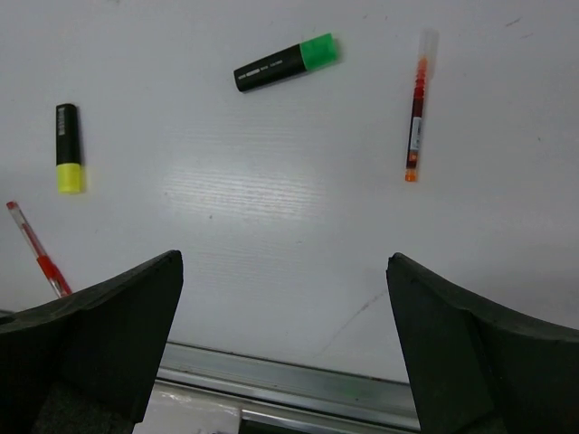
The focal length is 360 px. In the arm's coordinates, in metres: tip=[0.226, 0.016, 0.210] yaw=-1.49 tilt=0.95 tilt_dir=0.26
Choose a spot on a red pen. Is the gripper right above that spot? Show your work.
Red pen: at (51, 271)
Where the gripper would land: (342, 245)
Offset right in the picture ≈ -0.343 m
Offset up in the picture ≈ -0.033 m
Picture right, in the arm's axes = (cos(yaw), sin(yaw)) = (cos(-1.49), sin(-1.49)) = (0.081, -0.997)
Picture up, in the arm's axes = (-sin(yaw), cos(yaw)) = (0.997, 0.081)
Move = offset right * picture right + offset up * picture up = -0.343 * (0.081, -0.997) + (-0.033) * (0.997, 0.081) = (-0.061, 0.339) m
Target = tip + move = (0.226, 0.016) + (-0.061, 0.339) = (0.165, 0.355) m
Length of the move = sqrt((-0.061)^2 + 0.339^2) = 0.344 m
Lined up (within 0.02 m)? 0.344 >= 0.02, so no
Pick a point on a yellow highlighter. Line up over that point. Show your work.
Yellow highlighter: at (69, 165)
Where the gripper would land: (342, 245)
Offset right in the picture ≈ -0.310 m
Offset up in the picture ≈ 0.089 m
Picture right, in the arm's axes = (cos(yaw), sin(yaw)) = (cos(-1.49), sin(-1.49)) = (0.081, -0.997)
Picture up, in the arm's axes = (-sin(yaw), cos(yaw)) = (0.997, 0.081)
Move = offset right * picture right + offset up * picture up = -0.310 * (0.081, -0.997) + 0.089 * (0.997, 0.081) = (0.064, 0.316) m
Target = tip + move = (0.226, 0.016) + (0.064, 0.316) = (0.290, 0.332) m
Length of the move = sqrt(0.064^2 + 0.316^2) = 0.322 m
Lined up to begin with (within 0.02 m)? 0.322 >= 0.02, so no
